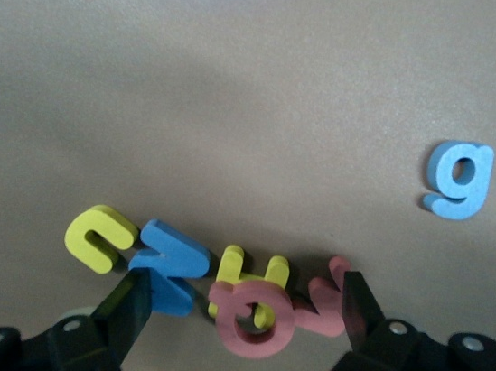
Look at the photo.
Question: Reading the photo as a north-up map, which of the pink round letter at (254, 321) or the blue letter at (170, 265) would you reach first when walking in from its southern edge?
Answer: The pink round letter.

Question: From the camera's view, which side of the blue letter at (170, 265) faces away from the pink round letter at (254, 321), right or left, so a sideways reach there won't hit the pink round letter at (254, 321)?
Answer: Left.

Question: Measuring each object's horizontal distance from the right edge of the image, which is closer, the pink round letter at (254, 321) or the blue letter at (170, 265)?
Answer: The pink round letter.

